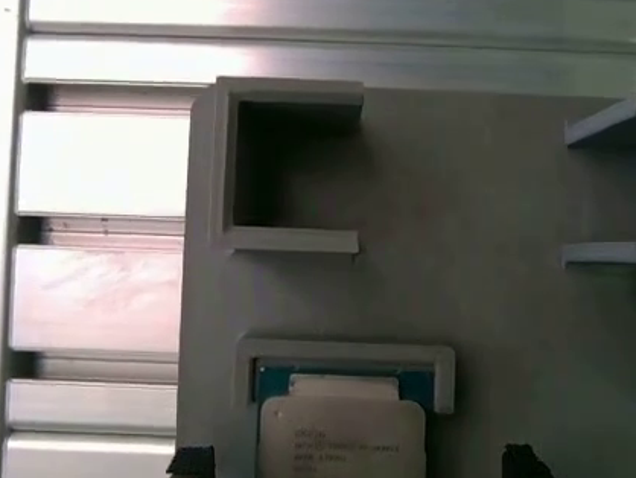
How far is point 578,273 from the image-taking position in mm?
172

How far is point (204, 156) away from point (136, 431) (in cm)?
8.4

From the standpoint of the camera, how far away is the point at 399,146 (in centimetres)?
17.3

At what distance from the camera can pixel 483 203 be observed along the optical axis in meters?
0.172

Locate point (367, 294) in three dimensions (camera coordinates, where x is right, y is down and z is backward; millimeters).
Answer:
(14, 16, -172)

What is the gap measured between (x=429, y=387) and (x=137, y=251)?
9.3 centimetres

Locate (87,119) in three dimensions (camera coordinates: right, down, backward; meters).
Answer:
(-0.069, -0.036, -0.180)

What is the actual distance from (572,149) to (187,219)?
11.2 centimetres

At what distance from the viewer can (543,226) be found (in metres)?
0.172

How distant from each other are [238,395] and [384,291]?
0.049 m

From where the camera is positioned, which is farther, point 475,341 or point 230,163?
point 475,341

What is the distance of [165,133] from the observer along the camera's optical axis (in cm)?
18.0

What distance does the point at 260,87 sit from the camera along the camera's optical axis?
136 mm

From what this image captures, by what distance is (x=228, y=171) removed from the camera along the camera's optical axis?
13.4cm

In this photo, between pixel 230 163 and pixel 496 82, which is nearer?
pixel 230 163

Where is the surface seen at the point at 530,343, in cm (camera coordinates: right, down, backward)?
(6.0, 3.0, -17.1)

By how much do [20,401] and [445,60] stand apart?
0.163 meters

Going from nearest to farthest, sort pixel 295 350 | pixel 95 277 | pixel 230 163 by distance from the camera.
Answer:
1. pixel 230 163
2. pixel 295 350
3. pixel 95 277

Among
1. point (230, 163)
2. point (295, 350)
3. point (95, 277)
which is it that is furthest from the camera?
point (95, 277)

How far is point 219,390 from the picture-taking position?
0.171 metres

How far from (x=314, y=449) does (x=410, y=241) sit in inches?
2.44

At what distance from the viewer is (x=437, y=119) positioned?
0.569 ft
